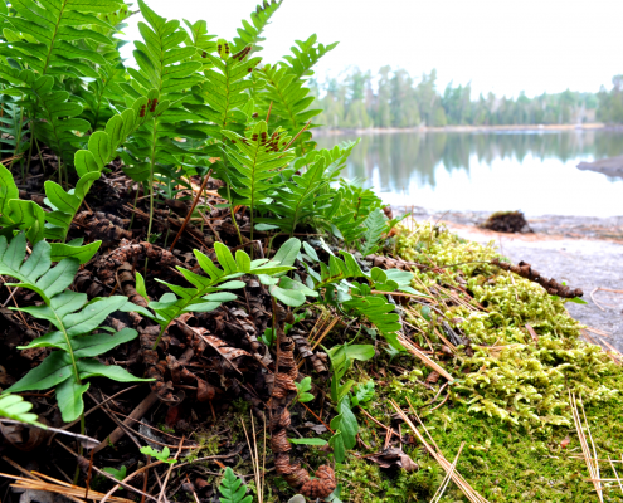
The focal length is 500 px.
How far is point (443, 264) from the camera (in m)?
0.548
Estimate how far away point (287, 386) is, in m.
0.302
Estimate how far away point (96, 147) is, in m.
0.277
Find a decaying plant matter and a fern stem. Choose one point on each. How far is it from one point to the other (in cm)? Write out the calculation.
Decaying plant matter: pixel (539, 279), depth ≈ 53.2 cm
Fern stem: pixel (151, 177), depth ≈ 34.7 cm
Offset in the image plane ≈ 36.1 cm
Depth offset = 53.2 - 34.7 = 18.5 cm
Distance = √(offset in the image plane² + depth offset²) = √(36.1² + 18.5²) = 40.6 cm
